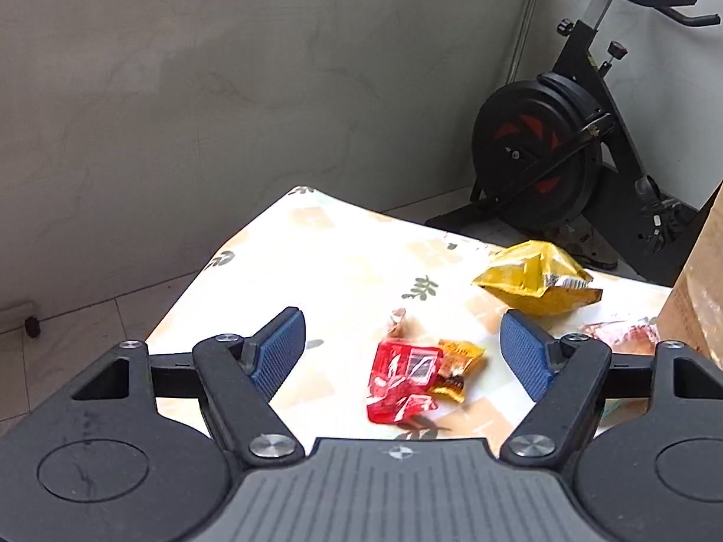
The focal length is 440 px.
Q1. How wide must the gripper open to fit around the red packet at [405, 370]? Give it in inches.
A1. The red packet at [405, 370]: about 2.1 inches.

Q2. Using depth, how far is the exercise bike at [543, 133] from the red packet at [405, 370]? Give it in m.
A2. My estimate is 1.067 metres.

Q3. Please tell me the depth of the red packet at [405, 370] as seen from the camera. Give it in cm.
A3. 35.8 centimetres or so.

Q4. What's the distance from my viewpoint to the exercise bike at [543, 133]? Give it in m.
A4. It's 1.268 metres away.

